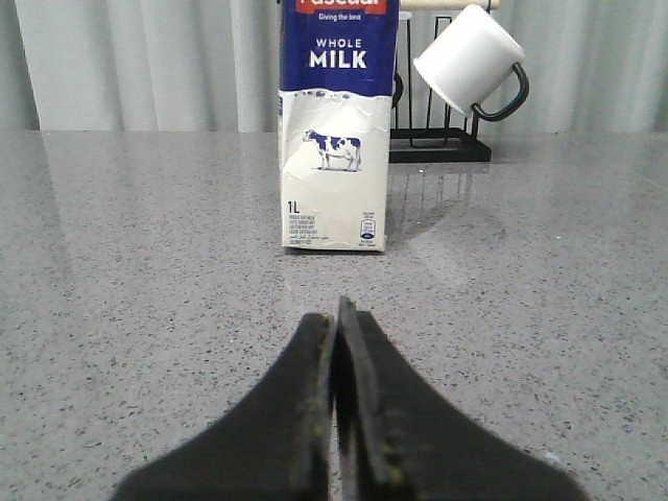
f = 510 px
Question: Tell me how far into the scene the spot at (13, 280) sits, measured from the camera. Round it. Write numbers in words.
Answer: Thirty-four centimetres

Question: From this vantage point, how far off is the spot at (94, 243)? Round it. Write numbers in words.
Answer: Thirty-nine centimetres

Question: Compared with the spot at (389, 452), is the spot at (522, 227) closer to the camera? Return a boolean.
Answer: False

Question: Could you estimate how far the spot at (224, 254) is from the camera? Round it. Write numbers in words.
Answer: Thirty-seven centimetres

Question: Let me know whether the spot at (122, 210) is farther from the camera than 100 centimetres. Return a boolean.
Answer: False

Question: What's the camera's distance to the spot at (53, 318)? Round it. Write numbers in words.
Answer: Twenty-nine centimetres

